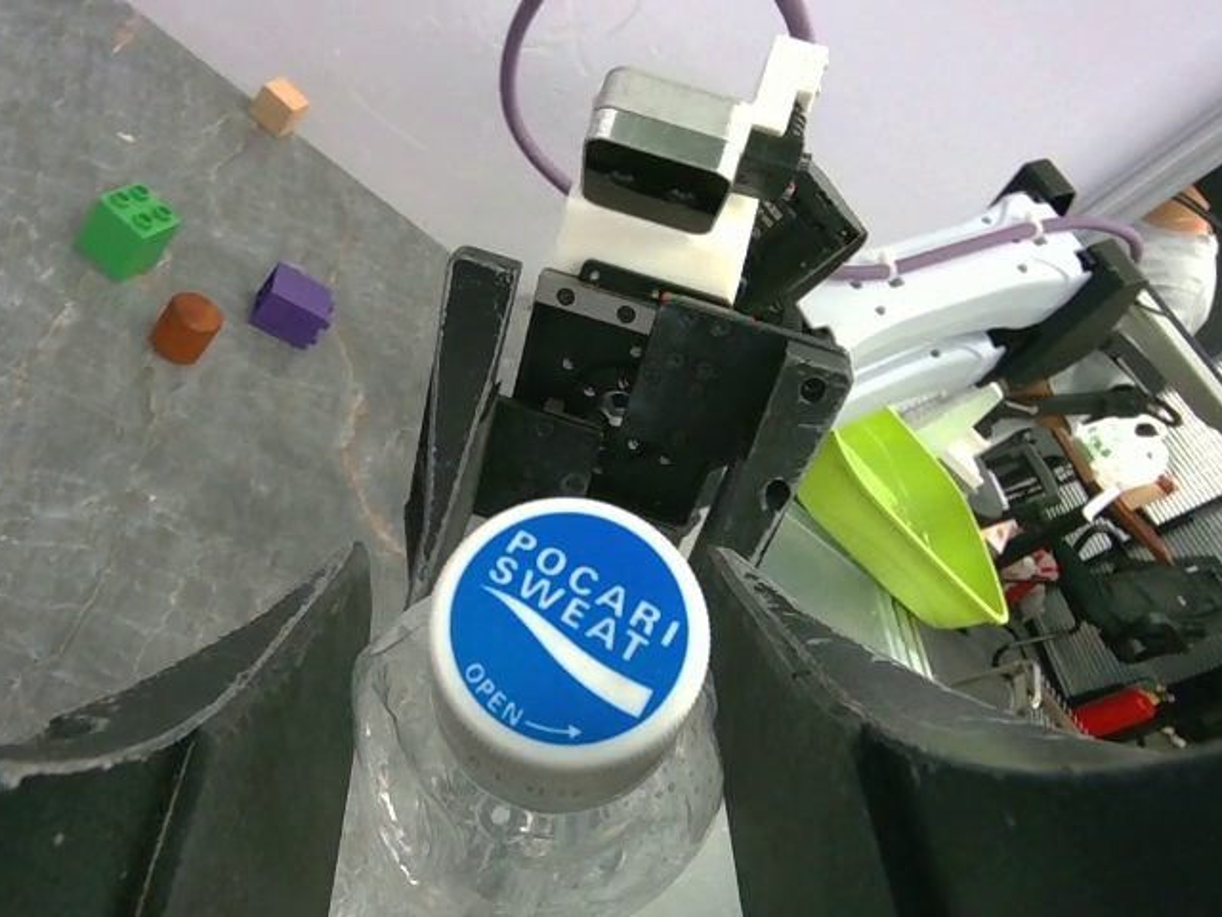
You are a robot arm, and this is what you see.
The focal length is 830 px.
> With the gripper fingers opening to 8.3 centimetres, is the cap at (569, 610) too wide to fit between them?
(1) Yes (2) No
(2) No
> the spot where the bottle at (541, 782) is: what camera-relative move (left/right, up/down, forward/back) gets the cap at (569, 610) there?
(1) 0 centimetres to the left, 2 centimetres down and 1 centimetre back (2) 0 centimetres to the left, 2 centimetres up and 1 centimetre back
(1) 0 centimetres to the left, 2 centimetres down and 1 centimetre back
